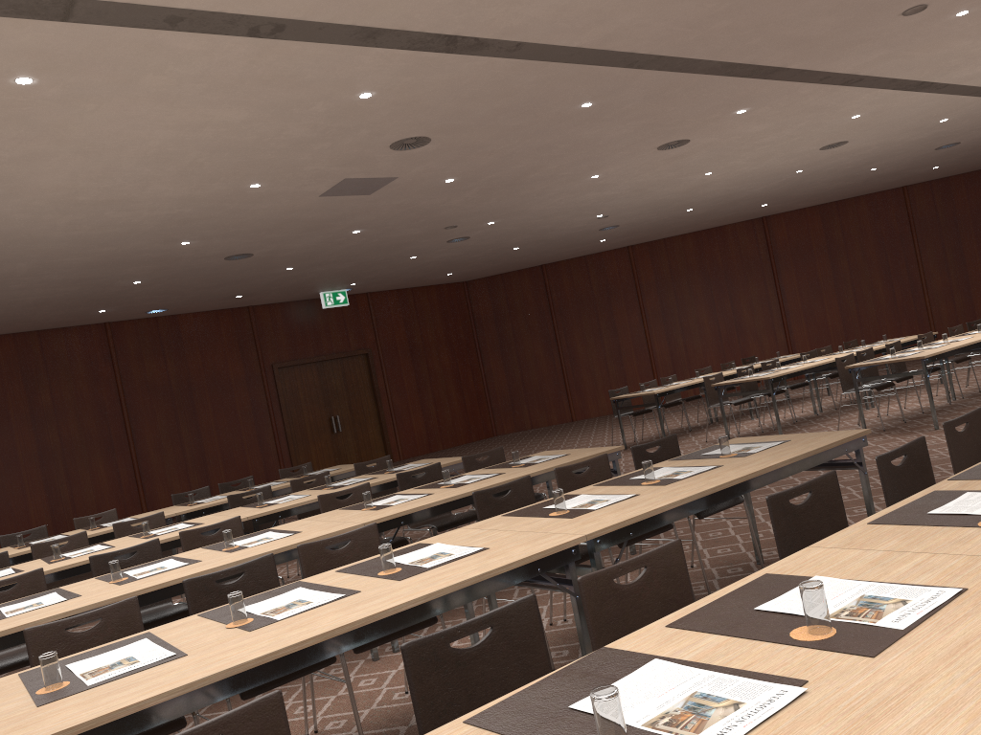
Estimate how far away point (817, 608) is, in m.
1.94
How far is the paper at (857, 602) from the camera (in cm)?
211.9
